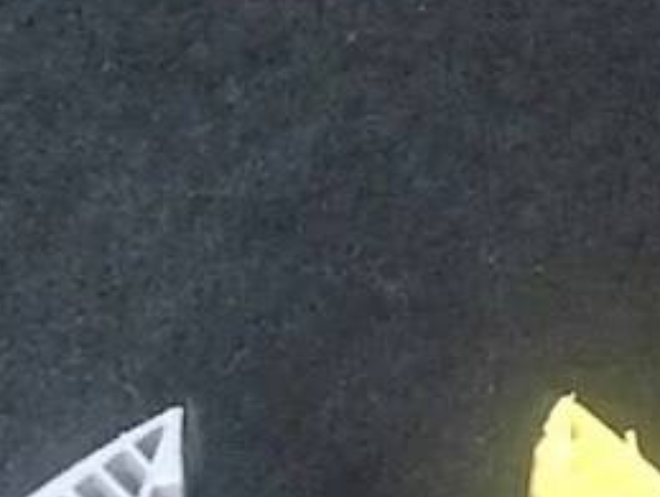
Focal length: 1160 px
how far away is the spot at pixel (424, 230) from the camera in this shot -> 18 cm
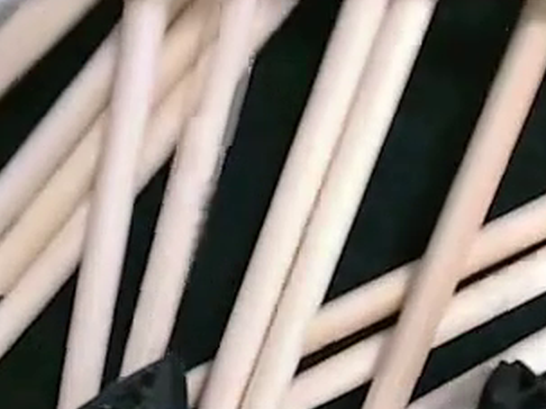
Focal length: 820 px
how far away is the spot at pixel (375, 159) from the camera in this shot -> 12 cm
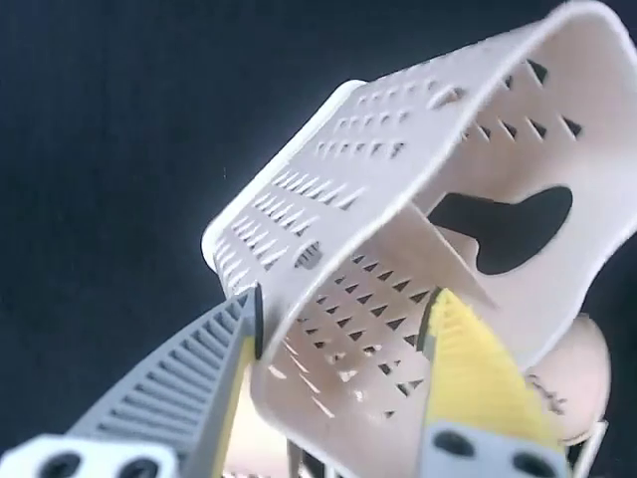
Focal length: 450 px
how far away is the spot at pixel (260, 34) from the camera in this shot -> 29 cm
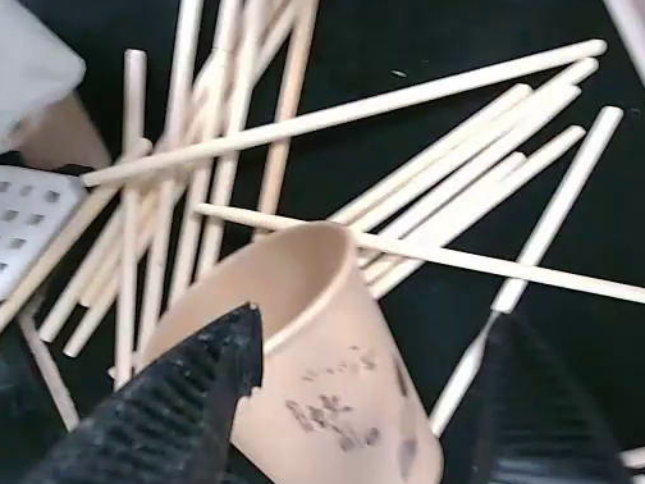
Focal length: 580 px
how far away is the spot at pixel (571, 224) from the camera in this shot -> 23 cm
